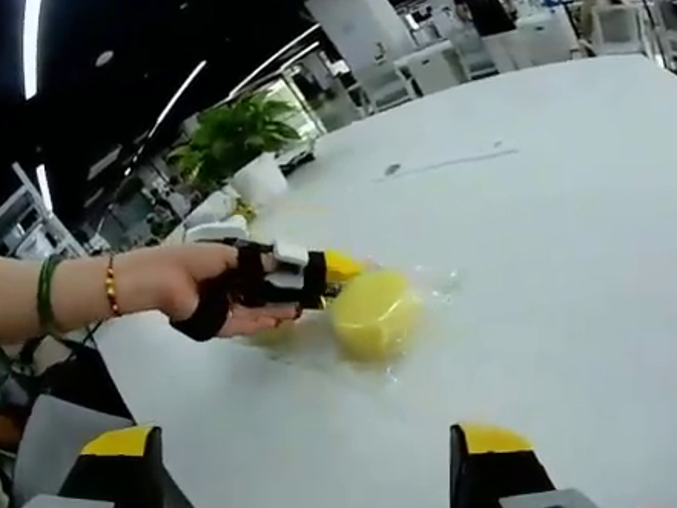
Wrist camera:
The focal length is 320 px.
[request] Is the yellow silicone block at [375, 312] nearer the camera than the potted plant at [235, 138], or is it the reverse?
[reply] the yellow silicone block
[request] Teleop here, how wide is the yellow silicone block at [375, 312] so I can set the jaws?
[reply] 7.6 cm
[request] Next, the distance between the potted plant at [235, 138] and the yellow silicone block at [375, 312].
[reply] 71.6 cm
